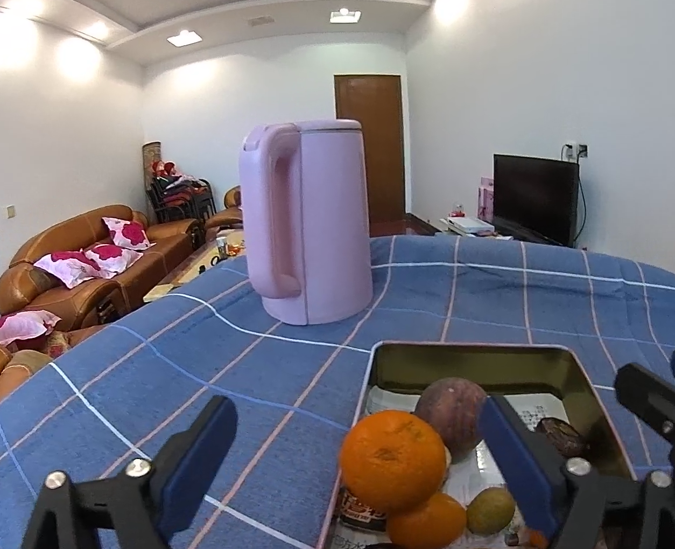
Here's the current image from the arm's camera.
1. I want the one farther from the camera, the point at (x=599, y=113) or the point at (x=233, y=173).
The point at (x=233, y=173)
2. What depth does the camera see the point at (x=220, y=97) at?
3.61 m
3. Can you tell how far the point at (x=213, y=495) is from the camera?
0.15 m
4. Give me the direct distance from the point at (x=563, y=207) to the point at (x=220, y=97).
3.97 m
